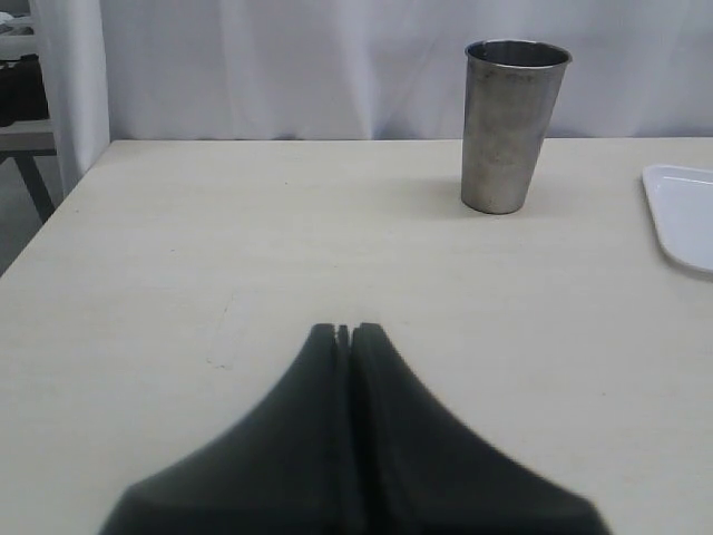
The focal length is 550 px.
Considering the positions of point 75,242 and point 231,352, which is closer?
point 231,352

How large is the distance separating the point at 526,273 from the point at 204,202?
320mm

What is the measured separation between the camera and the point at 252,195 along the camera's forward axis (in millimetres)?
572

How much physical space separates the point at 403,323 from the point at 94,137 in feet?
1.530

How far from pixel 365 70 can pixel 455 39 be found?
0.350 ft

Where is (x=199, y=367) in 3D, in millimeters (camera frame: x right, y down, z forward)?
(-104, 84, 372)

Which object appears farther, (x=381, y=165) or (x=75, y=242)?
(x=381, y=165)

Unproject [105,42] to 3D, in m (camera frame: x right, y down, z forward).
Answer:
(-0.283, -0.227, 0.629)

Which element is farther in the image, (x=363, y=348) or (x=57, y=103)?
(x=57, y=103)

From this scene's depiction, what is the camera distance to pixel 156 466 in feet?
1.016

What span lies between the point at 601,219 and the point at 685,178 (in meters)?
0.138

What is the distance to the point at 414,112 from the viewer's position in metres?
0.675

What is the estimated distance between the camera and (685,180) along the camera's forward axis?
0.584 meters

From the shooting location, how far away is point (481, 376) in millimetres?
362

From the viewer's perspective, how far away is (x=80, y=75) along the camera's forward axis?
61.9cm

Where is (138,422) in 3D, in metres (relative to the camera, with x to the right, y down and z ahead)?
(-0.130, 0.109, 0.334)

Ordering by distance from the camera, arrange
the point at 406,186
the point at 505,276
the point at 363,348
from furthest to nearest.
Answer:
the point at 406,186
the point at 505,276
the point at 363,348

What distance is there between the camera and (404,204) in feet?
1.813

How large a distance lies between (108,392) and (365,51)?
456 mm

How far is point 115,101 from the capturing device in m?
0.668

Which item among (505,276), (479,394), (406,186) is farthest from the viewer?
(406,186)

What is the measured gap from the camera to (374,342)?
0.345 ft

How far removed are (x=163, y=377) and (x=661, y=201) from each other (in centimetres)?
48.6
